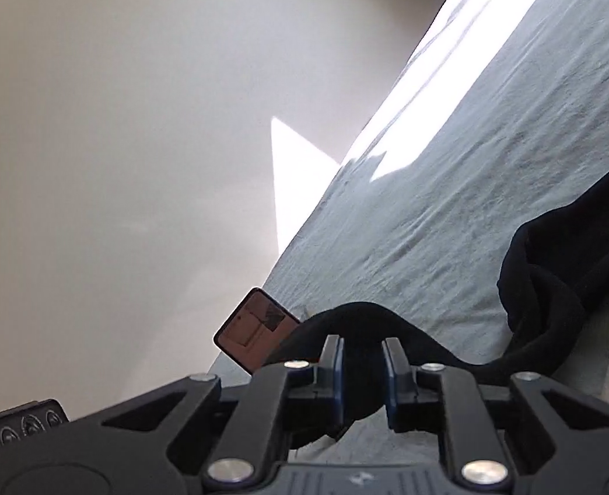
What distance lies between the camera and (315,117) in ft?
5.99

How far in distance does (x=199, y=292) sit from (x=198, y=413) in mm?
1560

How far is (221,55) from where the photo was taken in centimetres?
171.6

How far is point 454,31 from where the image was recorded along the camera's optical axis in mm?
1020

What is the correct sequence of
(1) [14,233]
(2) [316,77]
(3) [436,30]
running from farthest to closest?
(2) [316,77], (1) [14,233], (3) [436,30]

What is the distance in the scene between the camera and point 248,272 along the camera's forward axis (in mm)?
1668

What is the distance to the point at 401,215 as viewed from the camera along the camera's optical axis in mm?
617

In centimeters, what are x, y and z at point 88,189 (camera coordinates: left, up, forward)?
(82.5, 21.3, 149.2)

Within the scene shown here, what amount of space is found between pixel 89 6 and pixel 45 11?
21.8 centimetres

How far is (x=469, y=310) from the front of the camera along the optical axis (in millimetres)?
346

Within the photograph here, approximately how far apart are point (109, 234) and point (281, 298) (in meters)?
0.93

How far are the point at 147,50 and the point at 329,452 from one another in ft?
5.67

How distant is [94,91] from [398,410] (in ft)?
5.92

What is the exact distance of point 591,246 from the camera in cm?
25.4

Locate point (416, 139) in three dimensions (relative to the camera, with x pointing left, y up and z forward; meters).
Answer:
(-0.204, 0.200, 0.770)

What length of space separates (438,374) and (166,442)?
6.1 centimetres

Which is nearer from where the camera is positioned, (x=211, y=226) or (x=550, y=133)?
(x=550, y=133)

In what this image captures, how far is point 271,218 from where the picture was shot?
67.80 inches

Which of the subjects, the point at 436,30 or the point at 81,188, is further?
the point at 81,188

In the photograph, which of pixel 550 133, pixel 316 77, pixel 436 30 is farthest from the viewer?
pixel 316 77

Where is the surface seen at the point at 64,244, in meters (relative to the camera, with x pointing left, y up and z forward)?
(0.899, 0.007, 1.442)

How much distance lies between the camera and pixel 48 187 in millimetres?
1440
